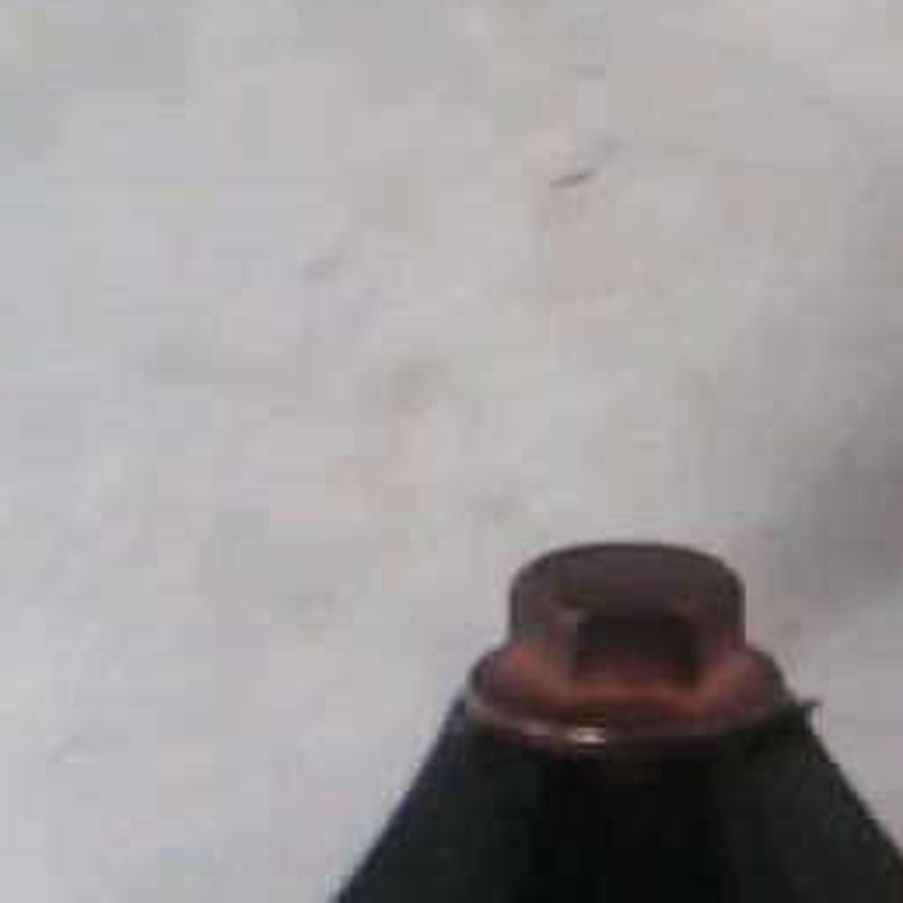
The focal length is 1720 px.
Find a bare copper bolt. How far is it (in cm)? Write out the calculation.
Position in the image: (624, 652)
Opposite edges: (478, 668), (745, 627)
Size in the image = sqrt((745 - 478)^2 + (668 - 627)^2) = 270 px
Physical size ≈ 1.7 cm
Depth = focal length * physical size / size in the image = 1720 * 1.7 / 270 = 10.8 cm
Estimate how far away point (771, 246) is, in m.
0.16
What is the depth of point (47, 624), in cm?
16.5
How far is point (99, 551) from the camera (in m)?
0.17
